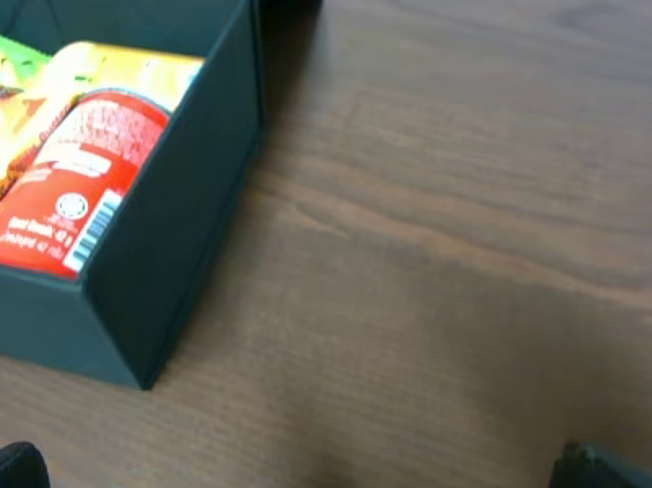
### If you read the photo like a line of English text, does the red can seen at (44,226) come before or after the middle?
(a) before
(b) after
(a) before

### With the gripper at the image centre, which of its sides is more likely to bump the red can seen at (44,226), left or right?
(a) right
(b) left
(b) left

